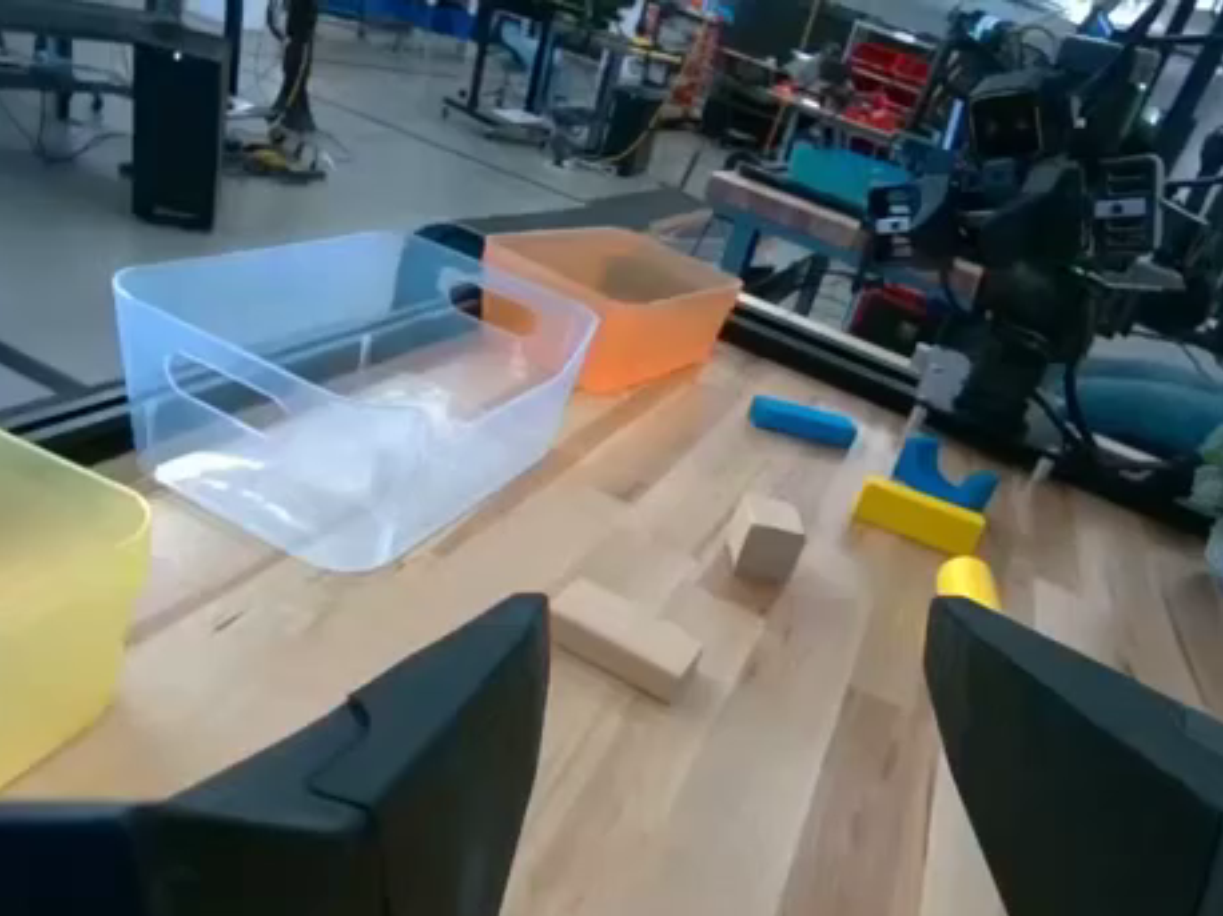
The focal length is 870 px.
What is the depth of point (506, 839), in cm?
8.6
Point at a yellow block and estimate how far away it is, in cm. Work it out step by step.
Location: (893, 506)
Endpoints: (861, 495), (979, 538)
Apparent size = √((979 − 861)² + (538 − 495)²) = 126 px
Real size ≈ 7.5 cm
Depth = focal length × real size ÷ apparent size = 870 × 7.5 ÷ 126 = 51.8 cm
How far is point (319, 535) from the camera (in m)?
0.338
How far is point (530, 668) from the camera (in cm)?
9.0
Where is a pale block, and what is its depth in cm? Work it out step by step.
Location: (607, 631)
Endpoints: (607, 669), (638, 610)
Apparent size = √((638 − 607)² + (669 − 610)²) = 67 px
Real size ≈ 2.7 cm
Depth = focal length × real size ÷ apparent size = 870 × 2.7 ÷ 67 = 35.1 cm
